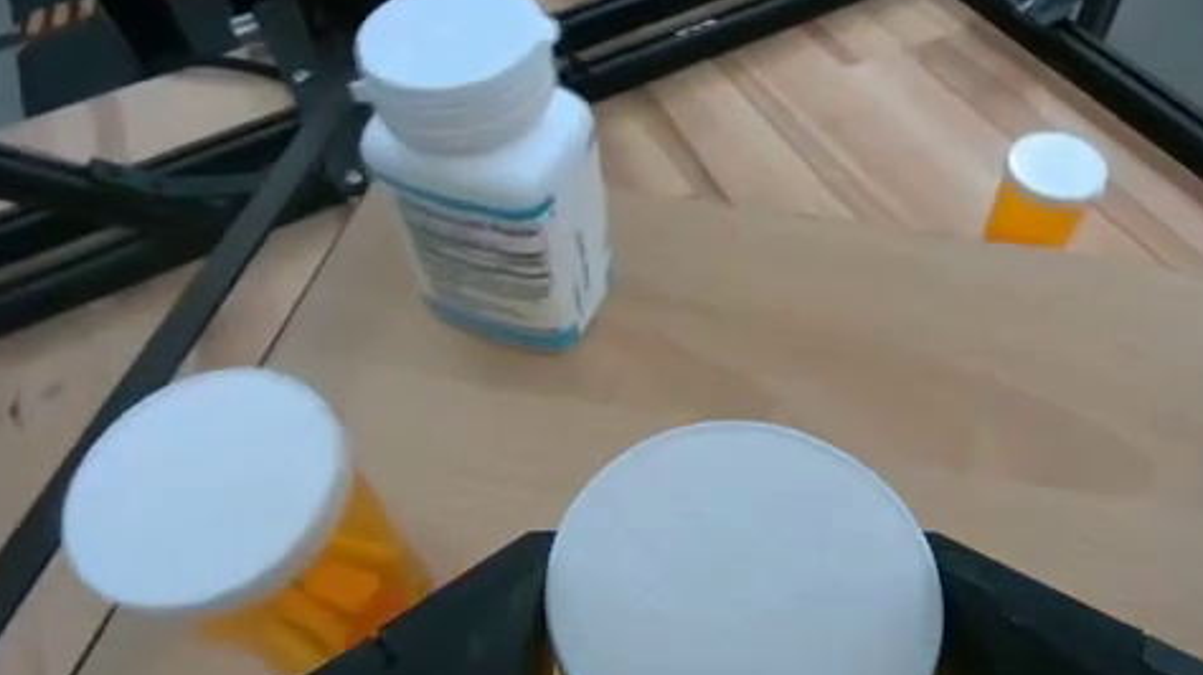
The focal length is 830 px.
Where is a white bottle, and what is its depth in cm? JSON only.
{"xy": [480, 133], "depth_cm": 17.3}
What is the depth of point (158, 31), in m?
1.193
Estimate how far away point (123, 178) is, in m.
0.413
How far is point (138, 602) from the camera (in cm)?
12.5
